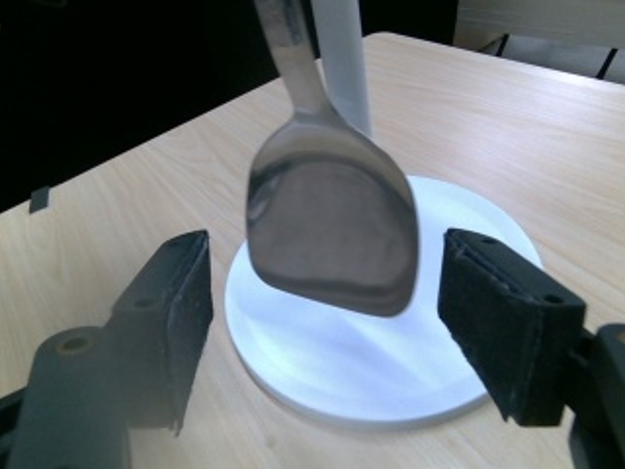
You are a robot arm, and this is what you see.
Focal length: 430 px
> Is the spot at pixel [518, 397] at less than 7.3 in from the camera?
Yep.
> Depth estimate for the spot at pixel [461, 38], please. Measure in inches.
Roughly 71.3 in.
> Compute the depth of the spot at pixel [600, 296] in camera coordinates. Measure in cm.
Roughly 26.2 cm.
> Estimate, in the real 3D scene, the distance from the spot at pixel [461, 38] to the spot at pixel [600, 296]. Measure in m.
Roughly 1.828 m.
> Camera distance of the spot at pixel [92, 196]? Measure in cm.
Roughly 45.8 cm.
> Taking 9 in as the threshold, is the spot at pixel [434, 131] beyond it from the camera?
Yep.
